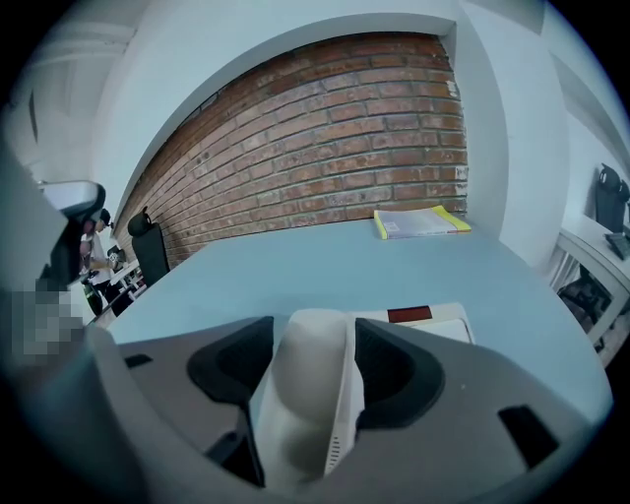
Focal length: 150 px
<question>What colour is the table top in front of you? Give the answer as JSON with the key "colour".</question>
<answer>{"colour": "light blue"}</answer>
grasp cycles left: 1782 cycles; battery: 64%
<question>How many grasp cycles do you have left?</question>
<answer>I have 1782 grasp cycles left.</answer>
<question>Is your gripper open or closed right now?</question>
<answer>My gripper is partly open, with its black fingers on either side of a white object.</answer>
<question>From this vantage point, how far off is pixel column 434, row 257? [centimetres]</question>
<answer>By my estimate, pixel column 434, row 257 is 26.4cm from the camera.</answer>
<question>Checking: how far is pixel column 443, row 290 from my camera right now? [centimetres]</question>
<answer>The picture puts pixel column 443, row 290 at a depth of 19.3cm.</answer>
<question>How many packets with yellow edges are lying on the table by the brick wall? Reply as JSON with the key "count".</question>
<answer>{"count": 1}</answer>
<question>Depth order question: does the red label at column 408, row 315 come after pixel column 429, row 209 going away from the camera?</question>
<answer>No.</answer>
